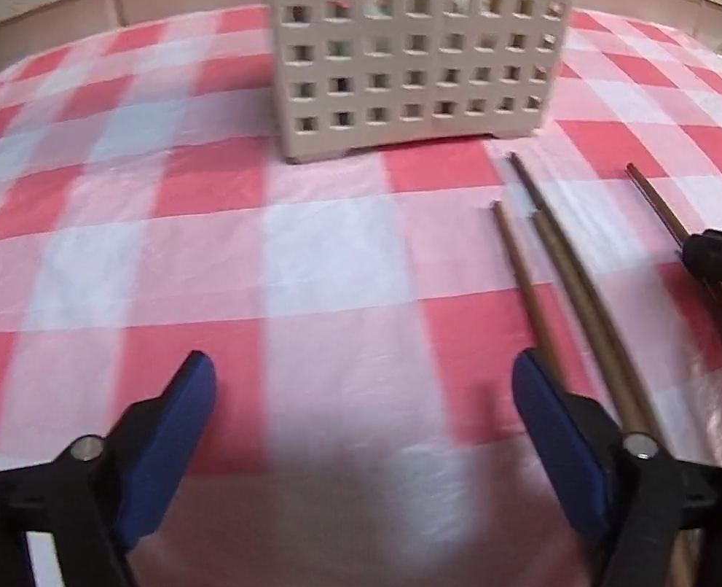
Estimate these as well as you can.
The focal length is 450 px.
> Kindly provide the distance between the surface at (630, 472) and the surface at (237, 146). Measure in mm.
223mm
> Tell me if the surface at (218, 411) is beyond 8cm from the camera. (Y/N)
Y
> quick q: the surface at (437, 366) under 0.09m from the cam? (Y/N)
N
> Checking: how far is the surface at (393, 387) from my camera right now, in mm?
147mm
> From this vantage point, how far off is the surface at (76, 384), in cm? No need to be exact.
14cm
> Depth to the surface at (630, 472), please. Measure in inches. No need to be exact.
3in
